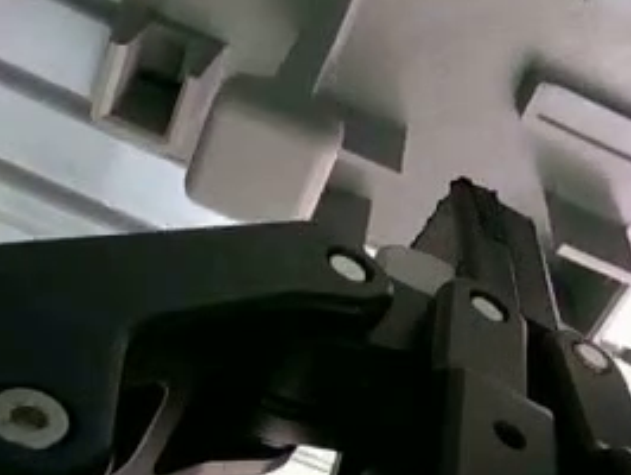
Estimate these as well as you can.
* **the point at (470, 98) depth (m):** 0.339
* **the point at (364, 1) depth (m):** 0.329
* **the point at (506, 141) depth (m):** 0.345
